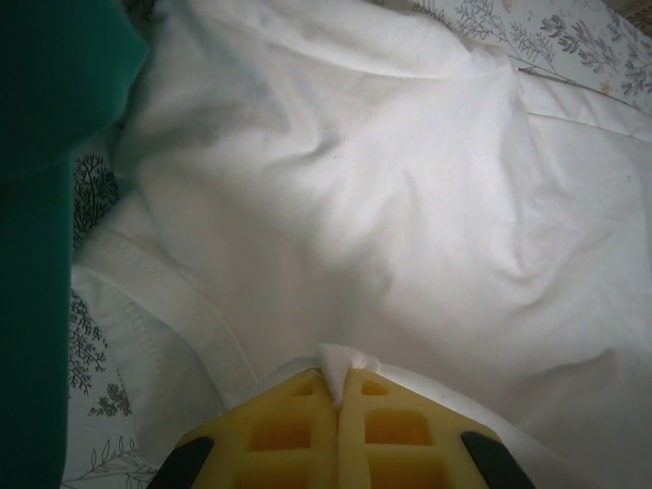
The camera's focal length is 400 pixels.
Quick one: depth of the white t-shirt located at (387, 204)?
Somewhere near 0.229 meters.
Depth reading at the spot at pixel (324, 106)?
Roughly 0.202 meters.
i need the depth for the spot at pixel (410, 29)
About 0.216 meters from the camera.
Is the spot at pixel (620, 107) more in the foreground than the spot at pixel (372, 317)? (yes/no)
no
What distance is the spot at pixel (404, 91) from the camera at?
About 0.225 meters from the camera.
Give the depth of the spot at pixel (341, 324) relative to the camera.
The depth is 0.211 meters.
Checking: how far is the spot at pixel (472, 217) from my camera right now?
The camera is 0.262 meters from the spot at pixel (472, 217).
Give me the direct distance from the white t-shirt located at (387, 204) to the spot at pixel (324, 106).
approx 0.065 meters
